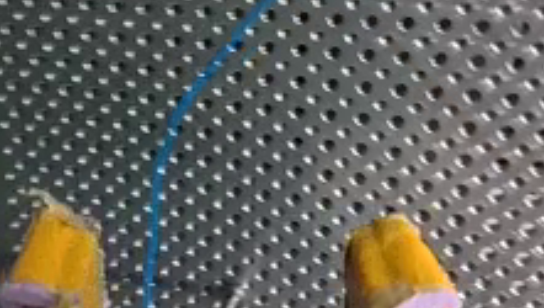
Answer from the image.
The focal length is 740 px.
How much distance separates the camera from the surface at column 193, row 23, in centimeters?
From where the picture was taken, the surface at column 193, row 23 is about 45.5 centimeters away.
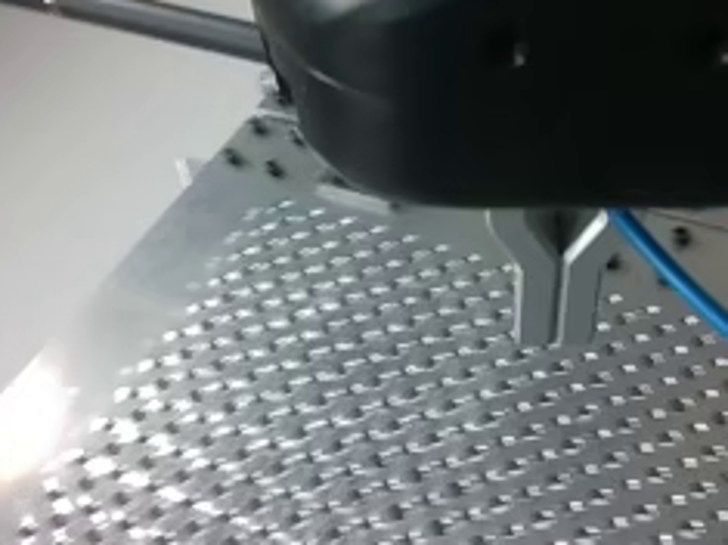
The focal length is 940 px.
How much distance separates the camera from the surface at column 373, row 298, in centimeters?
From where the picture was taken, the surface at column 373, row 298 is about 50.0 centimeters away.
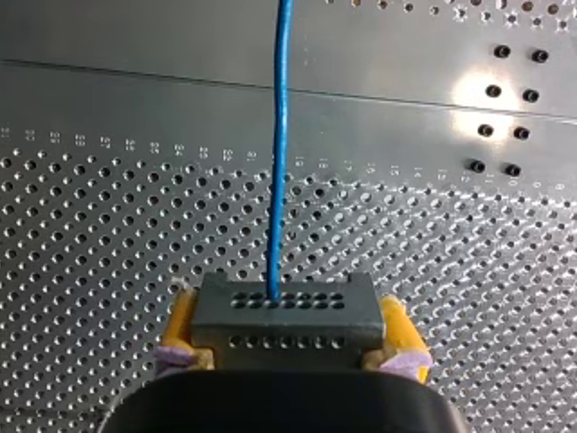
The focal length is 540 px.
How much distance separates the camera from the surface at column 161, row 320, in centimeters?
From where the picture was taken, the surface at column 161, row 320 is about 49.0 centimeters away.
